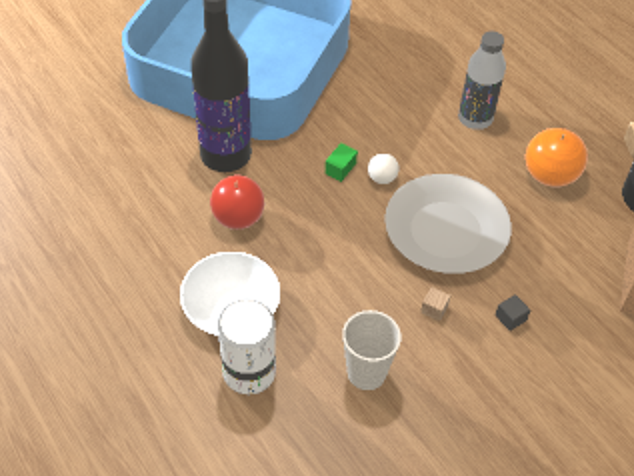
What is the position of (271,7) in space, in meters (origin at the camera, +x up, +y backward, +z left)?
(0.381, -1.649, 0.076)

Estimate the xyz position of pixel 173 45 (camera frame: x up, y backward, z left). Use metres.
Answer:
(0.310, -1.593, 0.231)

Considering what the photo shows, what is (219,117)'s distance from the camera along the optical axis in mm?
1349

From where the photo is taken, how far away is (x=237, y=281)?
133.3cm

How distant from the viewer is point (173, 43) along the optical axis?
1.60 m

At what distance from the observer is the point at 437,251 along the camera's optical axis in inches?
53.97

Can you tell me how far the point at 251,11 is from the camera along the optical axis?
1.64 m

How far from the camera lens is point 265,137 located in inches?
58.17

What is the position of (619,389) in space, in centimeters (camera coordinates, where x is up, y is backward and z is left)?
(-18.2, -126.5, -36.3)

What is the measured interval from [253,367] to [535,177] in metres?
0.50

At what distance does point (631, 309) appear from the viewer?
1.32 metres

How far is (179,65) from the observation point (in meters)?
1.57

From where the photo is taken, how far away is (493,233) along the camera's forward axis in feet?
4.53
